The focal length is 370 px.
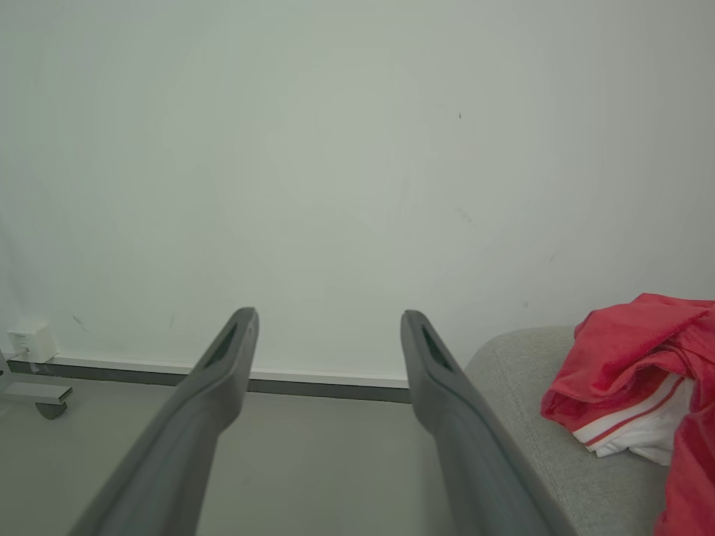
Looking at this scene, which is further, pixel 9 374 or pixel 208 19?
pixel 9 374

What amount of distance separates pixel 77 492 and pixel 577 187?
1025 mm

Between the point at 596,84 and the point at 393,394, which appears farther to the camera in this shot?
the point at 393,394

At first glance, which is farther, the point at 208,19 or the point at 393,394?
the point at 393,394

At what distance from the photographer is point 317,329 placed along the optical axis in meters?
0.769

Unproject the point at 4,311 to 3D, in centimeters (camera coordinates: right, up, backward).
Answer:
(-90.7, -10.8, -84.8)

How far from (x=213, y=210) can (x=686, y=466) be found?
72.4cm

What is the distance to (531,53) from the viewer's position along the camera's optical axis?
1.854 ft

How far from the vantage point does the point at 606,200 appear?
0.621 metres

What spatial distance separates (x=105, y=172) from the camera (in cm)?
69.8

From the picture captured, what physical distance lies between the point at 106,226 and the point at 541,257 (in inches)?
33.87

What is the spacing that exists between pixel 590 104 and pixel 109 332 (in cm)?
106.5

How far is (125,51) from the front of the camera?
620 millimetres

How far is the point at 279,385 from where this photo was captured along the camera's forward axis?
0.826m

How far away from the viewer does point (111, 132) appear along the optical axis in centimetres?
67.1

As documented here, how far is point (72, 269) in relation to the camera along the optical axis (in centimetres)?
78.3

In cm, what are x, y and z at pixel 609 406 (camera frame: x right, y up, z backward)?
(19.8, -10.8, -28.4)

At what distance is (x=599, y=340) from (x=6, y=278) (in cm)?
116.7

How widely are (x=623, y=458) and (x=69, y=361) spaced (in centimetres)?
112.2

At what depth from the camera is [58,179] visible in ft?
2.340

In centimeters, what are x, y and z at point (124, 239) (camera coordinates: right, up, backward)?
(-49.5, 6.2, -74.3)
